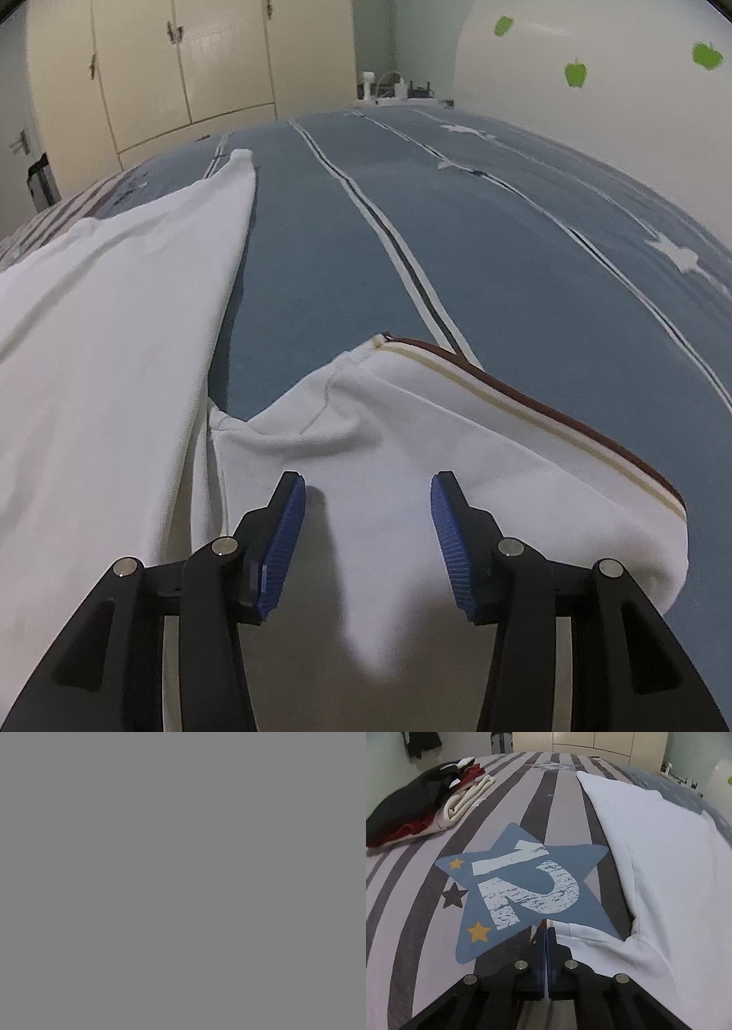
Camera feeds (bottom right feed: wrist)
Which is the far one, the printed star at pixel column 522, row 887 or pixel column 450, row 778?
pixel column 450, row 778

What distance is the garment at pixel column 668, row 879 from the camera at in centimetres? Roughly is fine.
16 cm

In this picture, how far from the camera is pixel column 529, row 904 in centimetres? Roughly is fine.
14 cm

